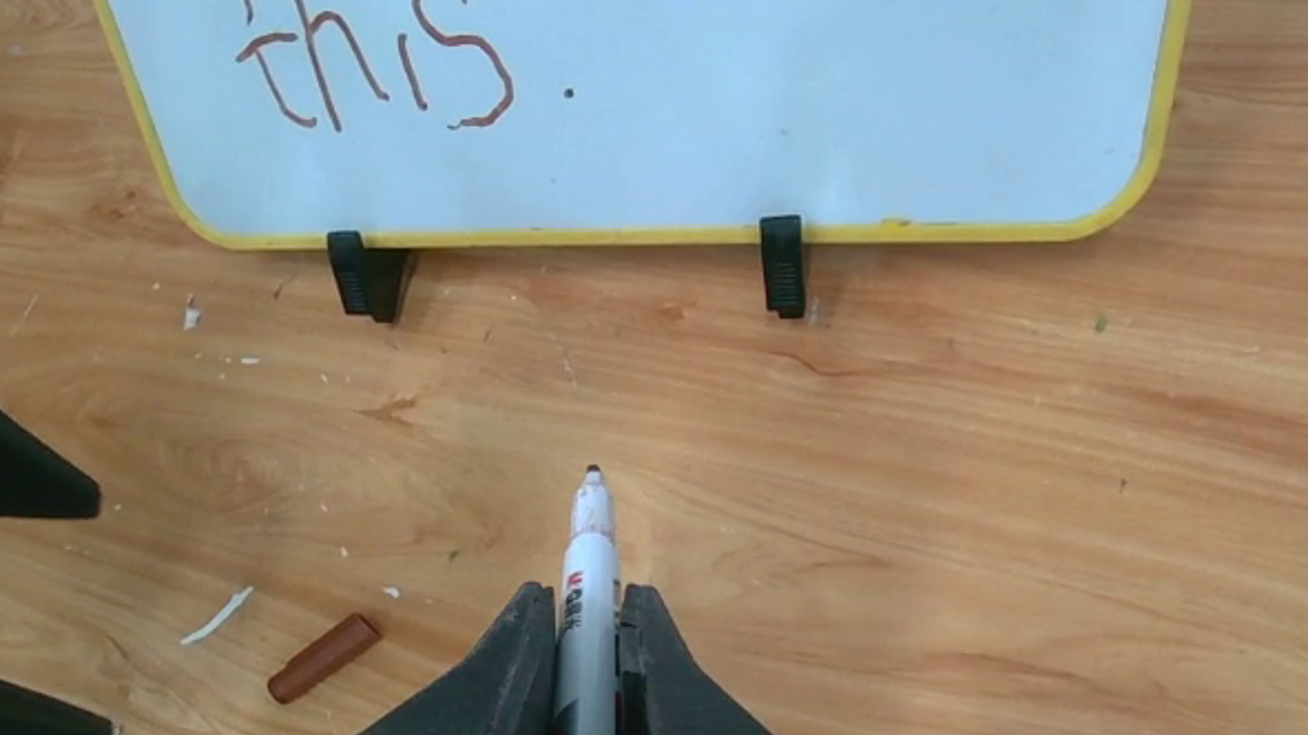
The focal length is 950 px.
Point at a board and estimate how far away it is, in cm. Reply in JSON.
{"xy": [505, 100], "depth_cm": 31.0}
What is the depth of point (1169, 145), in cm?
31.6
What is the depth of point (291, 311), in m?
0.389
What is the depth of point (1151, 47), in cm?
25.4
